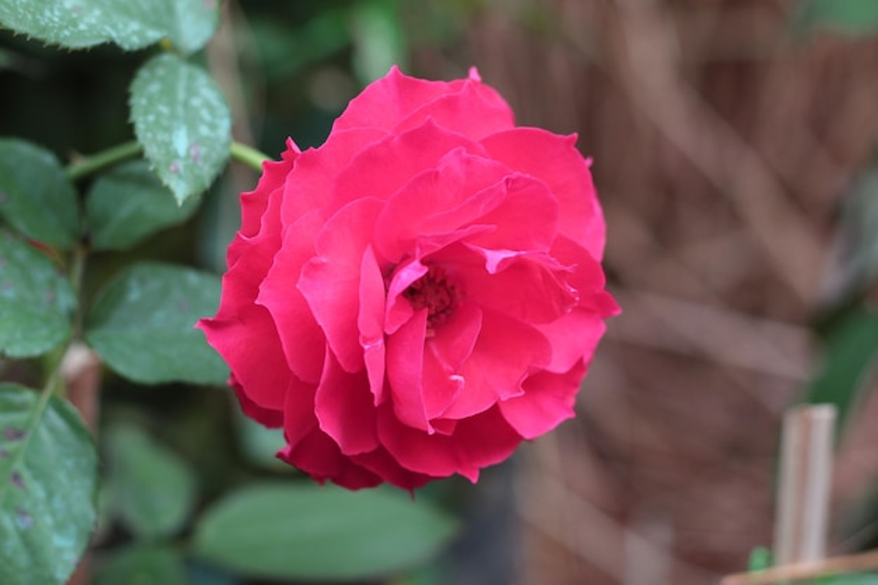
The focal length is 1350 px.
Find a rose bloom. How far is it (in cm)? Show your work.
Pixel: (414, 286)
Opposite edges: (292, 463), (528, 131)
Size in pixels = sqrt((528 - 292)^2 + (463 - 131)^2) = 407 px
Physical size ≈ 8.1 cm
Depth = focal length * physical size / size in pixels = 1350 * 8.1 / 407 = 26.9 cm
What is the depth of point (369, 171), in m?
0.263
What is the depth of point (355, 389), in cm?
26.9
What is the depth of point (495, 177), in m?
0.267
